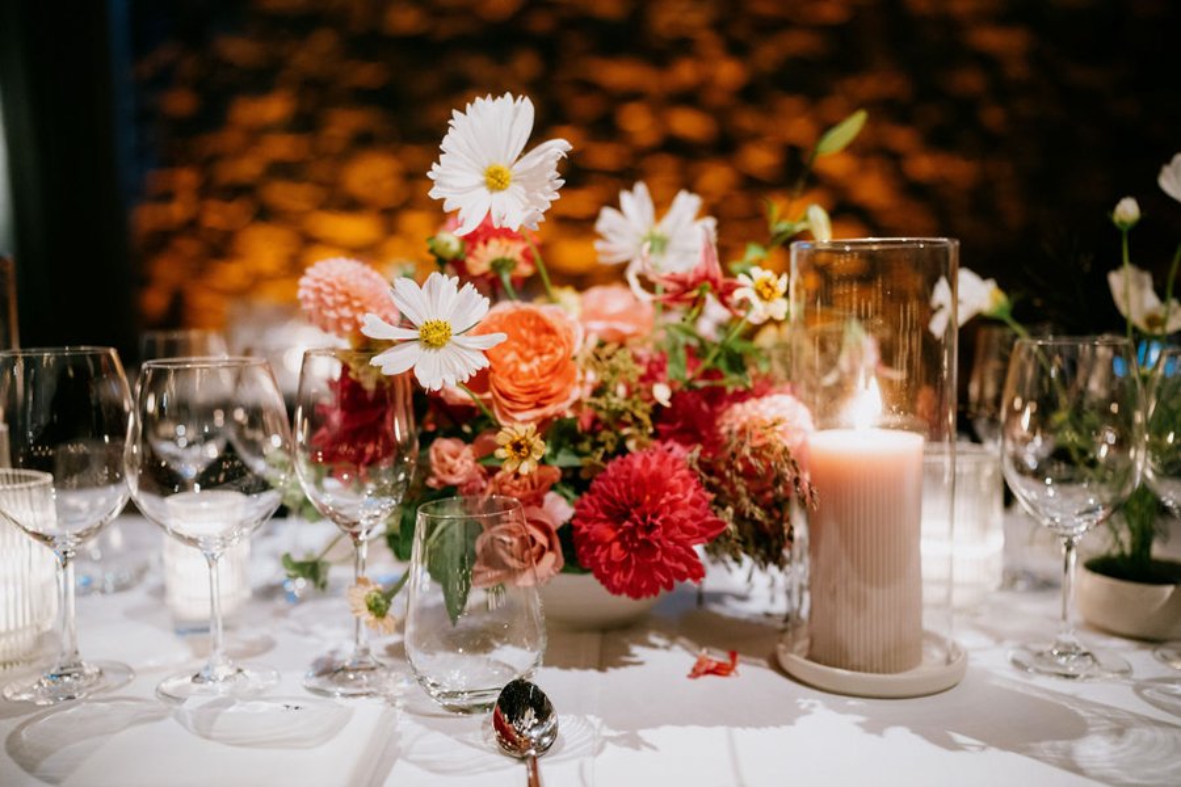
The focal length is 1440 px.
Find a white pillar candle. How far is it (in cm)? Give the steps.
Pixel: (866, 550)
Edges: (866, 429), (866, 670)
Size in pixels = 670 − 429 = 241 px
Real size ≈ 15.3 cm
Depth = focal length × real size ÷ size in pixels = 1440 × 15.3 ÷ 241 = 91.4 cm
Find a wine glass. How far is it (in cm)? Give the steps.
Pixel: (353, 480)
Edges: (353, 352), (353, 695)
Size in pixels = 695 − 352 = 343 px
Real size ≈ 21.8 cm
Depth = focal length × real size ÷ size in pixels = 1440 × 21.8 ÷ 343 = 91.5 cm
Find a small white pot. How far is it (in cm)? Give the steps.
Pixel: (589, 604)
Edges: (541, 596), (648, 611)
Size in pixels = √((648 − 541)² + (611 − 596)²) = 108 px
Real size ≈ 7.5 cm
Depth = focal length × real size ÷ size in pixels = 1440 × 7.5 ÷ 108 = 100.0 cm
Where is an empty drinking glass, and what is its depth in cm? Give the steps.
Pixel: (210, 480)
Edges: (205, 360), (218, 695)
Size in pixels = √((218 − 205)² + (695 − 360)²) = 335 px
Real size ≈ 20.8 cm
Depth = focal length × real size ÷ size in pixels = 1440 × 20.8 ÷ 335 = 89.4 cm
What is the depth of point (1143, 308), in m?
1.048
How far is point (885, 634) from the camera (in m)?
0.907
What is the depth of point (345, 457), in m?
0.906
